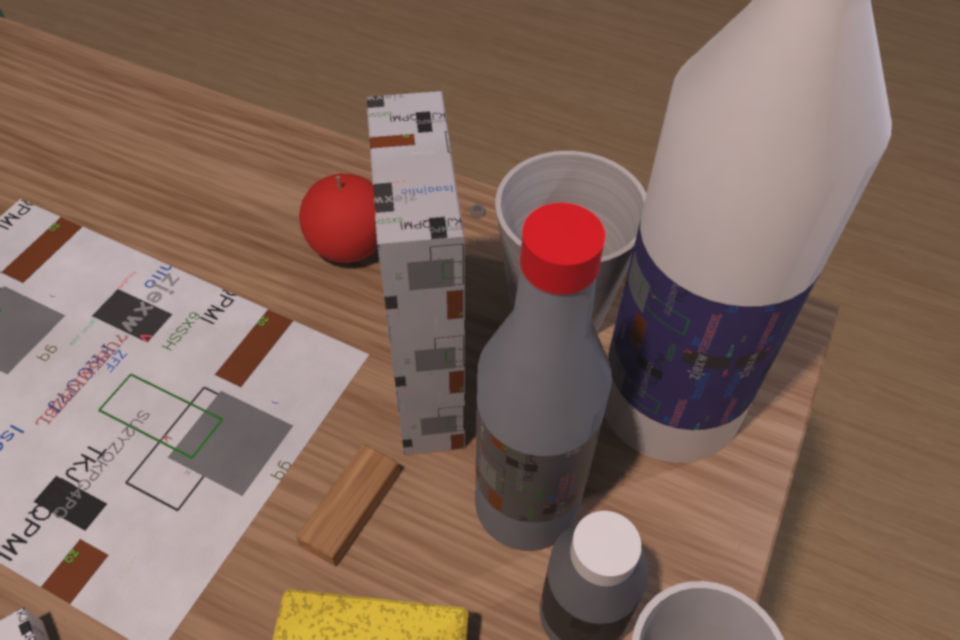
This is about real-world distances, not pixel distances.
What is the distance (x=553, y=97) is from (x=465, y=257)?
1601mm

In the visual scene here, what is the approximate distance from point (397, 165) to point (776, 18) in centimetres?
16.7

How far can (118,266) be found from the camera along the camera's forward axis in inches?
23.45

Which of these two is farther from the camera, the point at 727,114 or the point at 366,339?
the point at 366,339

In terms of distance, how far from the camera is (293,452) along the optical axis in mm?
514

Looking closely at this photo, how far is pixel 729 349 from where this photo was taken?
41.6cm

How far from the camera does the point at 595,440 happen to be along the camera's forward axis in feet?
1.33

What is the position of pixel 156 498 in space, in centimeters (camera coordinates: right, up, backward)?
(-18.6, -10.2, -49.6)

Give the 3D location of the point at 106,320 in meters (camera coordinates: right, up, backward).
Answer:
(-0.246, 0.000, -0.569)

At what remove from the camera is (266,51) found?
86.76 inches

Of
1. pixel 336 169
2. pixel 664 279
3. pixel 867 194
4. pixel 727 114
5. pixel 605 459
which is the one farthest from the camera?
pixel 867 194

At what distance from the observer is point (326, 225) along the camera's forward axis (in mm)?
559

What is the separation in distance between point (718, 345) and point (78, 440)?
374mm

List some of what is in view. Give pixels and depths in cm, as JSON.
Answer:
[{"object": "bottle", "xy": [593, 579], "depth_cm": 38.0}, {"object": "block", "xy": [348, 505], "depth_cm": 47.9}]

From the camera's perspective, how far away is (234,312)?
1.883 feet

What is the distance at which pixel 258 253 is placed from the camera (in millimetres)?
605

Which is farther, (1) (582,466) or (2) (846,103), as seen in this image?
(1) (582,466)

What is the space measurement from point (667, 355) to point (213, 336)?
0.974ft
